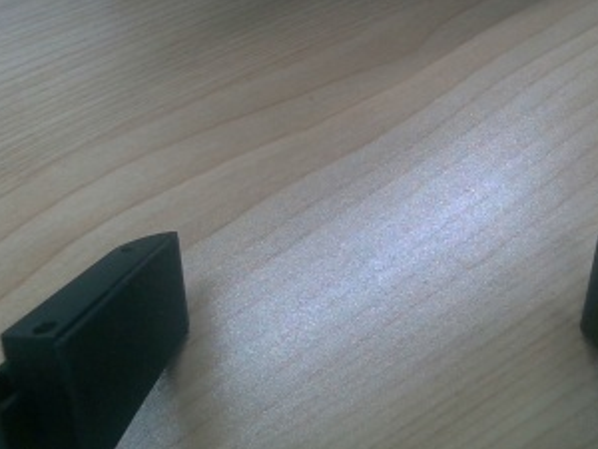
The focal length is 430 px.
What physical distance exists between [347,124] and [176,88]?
0.059 m

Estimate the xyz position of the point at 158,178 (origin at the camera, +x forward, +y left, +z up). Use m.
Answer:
(0.134, 0.041, 0.014)

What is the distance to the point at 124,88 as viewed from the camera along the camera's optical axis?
15.0 centimetres

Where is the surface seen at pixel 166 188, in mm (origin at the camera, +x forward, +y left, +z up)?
(133, 39, 11)

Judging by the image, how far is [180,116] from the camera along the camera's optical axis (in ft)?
0.470

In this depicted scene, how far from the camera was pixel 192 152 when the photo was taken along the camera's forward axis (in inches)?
5.39

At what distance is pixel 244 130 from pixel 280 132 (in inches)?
0.45

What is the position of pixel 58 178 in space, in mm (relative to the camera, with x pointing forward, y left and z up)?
(138, 72, 14)

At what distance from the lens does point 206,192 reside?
0.428 ft

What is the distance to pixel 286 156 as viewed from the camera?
0.133 meters

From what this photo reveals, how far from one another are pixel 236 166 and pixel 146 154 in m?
0.029

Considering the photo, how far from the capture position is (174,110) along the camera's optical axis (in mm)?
145

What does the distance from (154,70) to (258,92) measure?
3.8 centimetres

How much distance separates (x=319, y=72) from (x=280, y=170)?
1.56 inches

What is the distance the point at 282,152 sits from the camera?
13.4 cm

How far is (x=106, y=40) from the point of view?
161mm

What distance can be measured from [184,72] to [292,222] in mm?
68

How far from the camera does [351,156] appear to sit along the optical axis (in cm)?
13.0
